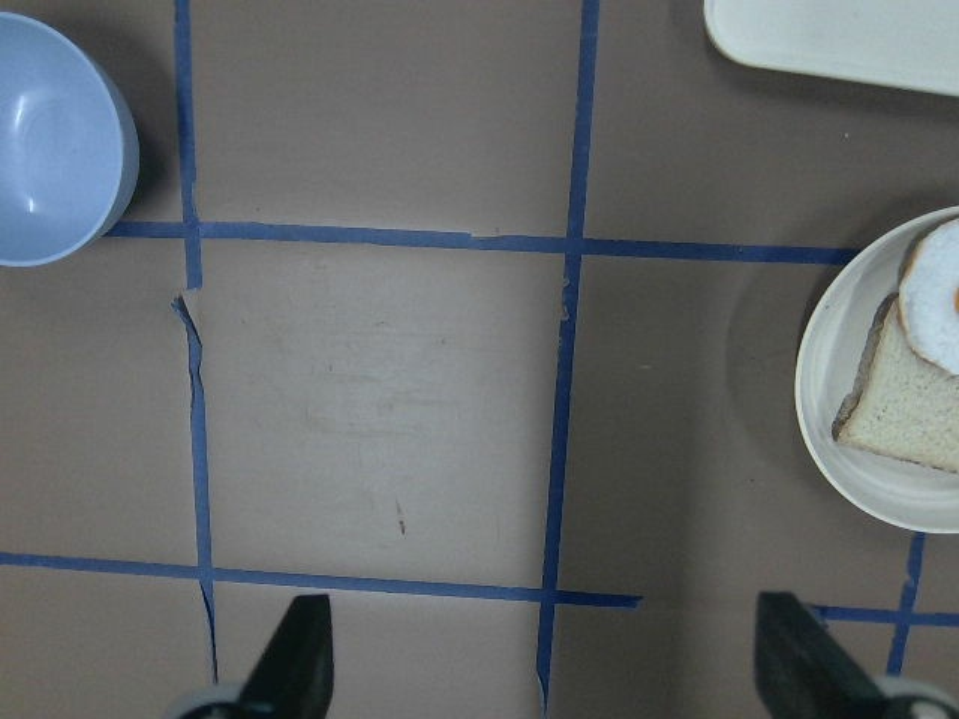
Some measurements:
As a diptych made by cutting this image in two, which panel omits the bread located at (901, 408), left or right?
Left
After a horizontal flip (left swapped with right), which half of the image would the part of the plate located at (910, 495) be in, left or right?
Left
